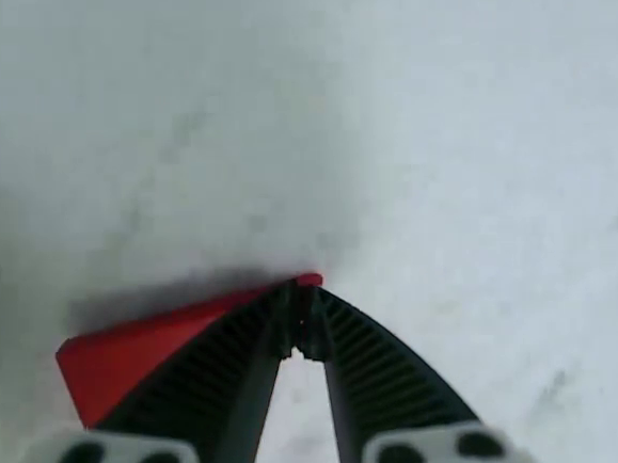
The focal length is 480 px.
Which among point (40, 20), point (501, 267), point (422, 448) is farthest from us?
point (501, 267)

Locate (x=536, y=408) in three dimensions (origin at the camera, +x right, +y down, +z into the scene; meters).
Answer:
(0.073, 0.057, 0.158)

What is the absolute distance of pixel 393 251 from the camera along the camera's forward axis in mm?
141

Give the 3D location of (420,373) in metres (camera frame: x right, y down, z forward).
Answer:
(0.022, 0.028, 0.096)

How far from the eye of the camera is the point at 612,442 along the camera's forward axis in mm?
164

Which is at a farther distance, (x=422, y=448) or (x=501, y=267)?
(x=501, y=267)

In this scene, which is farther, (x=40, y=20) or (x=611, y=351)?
(x=611, y=351)

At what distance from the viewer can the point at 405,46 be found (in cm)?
12.7

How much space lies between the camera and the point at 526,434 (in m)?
0.16

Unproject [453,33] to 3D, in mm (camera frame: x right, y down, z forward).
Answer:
(38, -52, 127)

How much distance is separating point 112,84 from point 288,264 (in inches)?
2.59

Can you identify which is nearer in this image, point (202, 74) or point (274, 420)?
point (202, 74)

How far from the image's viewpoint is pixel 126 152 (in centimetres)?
12.6

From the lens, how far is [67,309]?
137 millimetres

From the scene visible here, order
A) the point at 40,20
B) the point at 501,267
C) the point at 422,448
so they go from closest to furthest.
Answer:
the point at 422,448 → the point at 40,20 → the point at 501,267

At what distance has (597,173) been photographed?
141mm

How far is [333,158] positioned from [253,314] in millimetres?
47

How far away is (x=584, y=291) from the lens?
15.0 cm

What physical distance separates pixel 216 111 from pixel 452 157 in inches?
2.58

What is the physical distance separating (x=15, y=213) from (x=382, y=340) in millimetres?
101

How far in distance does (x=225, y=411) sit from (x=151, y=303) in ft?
0.19

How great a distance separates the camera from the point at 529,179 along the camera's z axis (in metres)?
0.14

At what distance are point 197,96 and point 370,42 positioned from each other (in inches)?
1.84
